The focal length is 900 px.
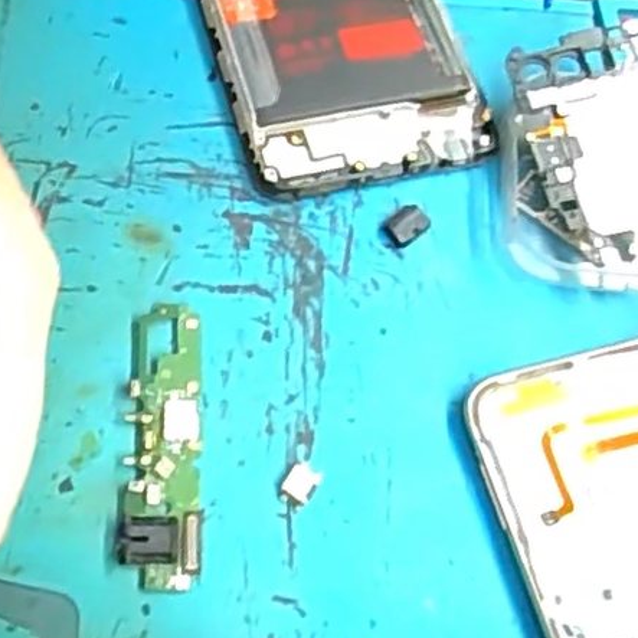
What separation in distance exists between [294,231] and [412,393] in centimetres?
5.2

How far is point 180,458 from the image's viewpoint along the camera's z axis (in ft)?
0.713

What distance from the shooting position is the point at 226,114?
0.827ft

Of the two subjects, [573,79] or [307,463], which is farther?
[573,79]

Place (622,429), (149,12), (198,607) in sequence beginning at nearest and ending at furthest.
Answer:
(198,607) → (622,429) → (149,12)

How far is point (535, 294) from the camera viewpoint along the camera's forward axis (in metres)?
0.252

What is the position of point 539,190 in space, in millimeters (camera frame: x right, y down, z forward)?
(60, -36, 255)

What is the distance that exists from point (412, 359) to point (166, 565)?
8.0 cm

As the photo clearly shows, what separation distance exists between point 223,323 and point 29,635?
89 millimetres

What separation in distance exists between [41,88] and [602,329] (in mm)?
168

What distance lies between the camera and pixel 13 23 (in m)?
0.251

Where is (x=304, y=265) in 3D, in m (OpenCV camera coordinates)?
(-0.004, -0.015, 0.242)

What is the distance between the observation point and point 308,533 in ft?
0.719

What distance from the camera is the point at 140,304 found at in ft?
0.752

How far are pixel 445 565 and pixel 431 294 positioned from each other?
0.068 metres

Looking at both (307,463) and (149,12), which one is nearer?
(307,463)

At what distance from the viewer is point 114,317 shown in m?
0.227

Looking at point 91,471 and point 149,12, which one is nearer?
point 91,471

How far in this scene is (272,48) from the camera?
0.826 ft

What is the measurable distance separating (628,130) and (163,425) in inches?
5.87

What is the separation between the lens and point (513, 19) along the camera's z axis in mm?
286

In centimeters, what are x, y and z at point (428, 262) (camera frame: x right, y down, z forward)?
(2.9, -1.6, 24.9)

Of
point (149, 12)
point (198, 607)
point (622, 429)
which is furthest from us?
point (149, 12)
